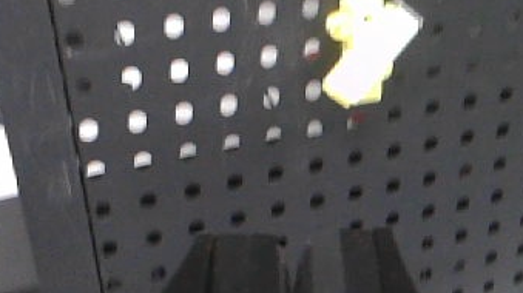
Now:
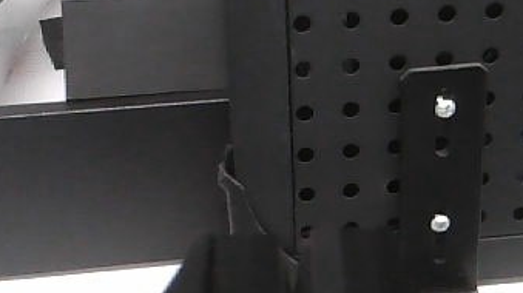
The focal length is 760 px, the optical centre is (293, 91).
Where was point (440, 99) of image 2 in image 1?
hidden
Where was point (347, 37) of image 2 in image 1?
[152, 252]
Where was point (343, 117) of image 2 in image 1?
out of view
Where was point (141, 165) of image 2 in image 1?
out of view
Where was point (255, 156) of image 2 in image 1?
out of view
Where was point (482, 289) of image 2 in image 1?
out of view
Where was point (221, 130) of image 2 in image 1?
out of view
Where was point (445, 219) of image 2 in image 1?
out of view
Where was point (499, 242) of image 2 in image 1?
out of view
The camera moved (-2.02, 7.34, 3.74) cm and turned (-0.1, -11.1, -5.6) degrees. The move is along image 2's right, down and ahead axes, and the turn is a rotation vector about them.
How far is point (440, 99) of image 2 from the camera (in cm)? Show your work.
In image 1: hidden, so can't triangulate
Estimated depth ~ 25.7 cm
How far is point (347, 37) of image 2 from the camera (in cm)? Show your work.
In image 1: (152, 252)
Lens distortion: small
Without the rotation = (152, 252) rotated by (0.1, 11.1, 5.6) degrees = (286, 241)
Parallax in y = 241 - 37 = 204 px
Pixels from centre = 241 - 91 = 150 px
Depth = (focal length * move down - pixels from centre * move ahead) / parallax = (760 * 7.34 - 150 * 3.74) / 204 = (5578.4 - 561) / 204 = 5017.4 / 204 = 24.6 cm
